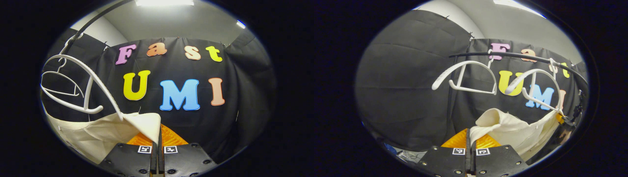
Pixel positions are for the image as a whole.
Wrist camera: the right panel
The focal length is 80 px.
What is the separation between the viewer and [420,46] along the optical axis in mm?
547

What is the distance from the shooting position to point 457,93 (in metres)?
1.077

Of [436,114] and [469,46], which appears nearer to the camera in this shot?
[436,114]

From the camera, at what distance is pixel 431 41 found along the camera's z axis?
2.056 feet

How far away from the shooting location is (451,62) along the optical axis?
952mm

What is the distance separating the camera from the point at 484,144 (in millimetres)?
78

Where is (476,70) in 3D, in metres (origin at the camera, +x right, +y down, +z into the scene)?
(0.077, -0.296, 1.040)

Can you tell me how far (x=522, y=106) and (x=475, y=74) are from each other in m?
0.769

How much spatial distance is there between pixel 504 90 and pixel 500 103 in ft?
0.620

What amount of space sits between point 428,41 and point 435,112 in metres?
0.931

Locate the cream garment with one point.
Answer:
[515,127]

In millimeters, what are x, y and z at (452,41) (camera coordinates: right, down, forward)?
(-256, -753, 878)

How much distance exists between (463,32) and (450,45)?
504mm

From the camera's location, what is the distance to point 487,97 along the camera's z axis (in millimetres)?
931

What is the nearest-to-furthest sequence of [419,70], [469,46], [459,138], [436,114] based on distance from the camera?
[459,138] < [419,70] < [436,114] < [469,46]

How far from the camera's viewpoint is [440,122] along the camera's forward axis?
89.3cm

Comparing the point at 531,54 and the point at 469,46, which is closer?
the point at 531,54

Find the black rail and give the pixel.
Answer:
(517, 55)

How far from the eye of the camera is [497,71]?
96.6 cm
